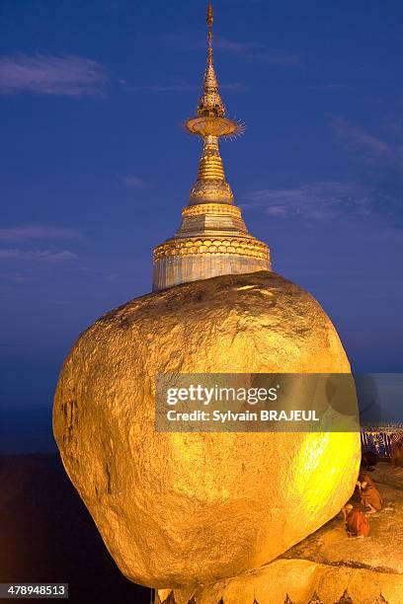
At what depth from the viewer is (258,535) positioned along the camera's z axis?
4.44 metres

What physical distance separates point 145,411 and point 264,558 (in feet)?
5.16

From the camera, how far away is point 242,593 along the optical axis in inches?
191

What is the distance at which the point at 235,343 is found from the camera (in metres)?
4.29

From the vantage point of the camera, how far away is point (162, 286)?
14.6 m

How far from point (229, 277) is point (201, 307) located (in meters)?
0.66

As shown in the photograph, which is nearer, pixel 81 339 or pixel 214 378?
pixel 214 378

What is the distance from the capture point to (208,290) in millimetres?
4832

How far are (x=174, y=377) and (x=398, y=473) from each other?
4.47 meters

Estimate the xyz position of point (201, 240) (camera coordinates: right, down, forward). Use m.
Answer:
(-0.01, -1.48, 14.21)

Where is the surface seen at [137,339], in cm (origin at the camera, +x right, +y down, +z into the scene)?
(-49, 29, 452)

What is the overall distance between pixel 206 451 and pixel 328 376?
1.25 metres

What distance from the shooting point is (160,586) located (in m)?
4.65

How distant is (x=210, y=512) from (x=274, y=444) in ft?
2.16

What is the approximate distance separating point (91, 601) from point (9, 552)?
2.93m

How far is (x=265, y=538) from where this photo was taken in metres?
4.50

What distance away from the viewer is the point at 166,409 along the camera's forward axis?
13.7ft

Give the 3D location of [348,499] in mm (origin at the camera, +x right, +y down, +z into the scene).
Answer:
(1347, 1819, 5445)

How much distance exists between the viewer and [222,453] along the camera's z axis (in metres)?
4.17

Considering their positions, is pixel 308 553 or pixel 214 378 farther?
pixel 308 553
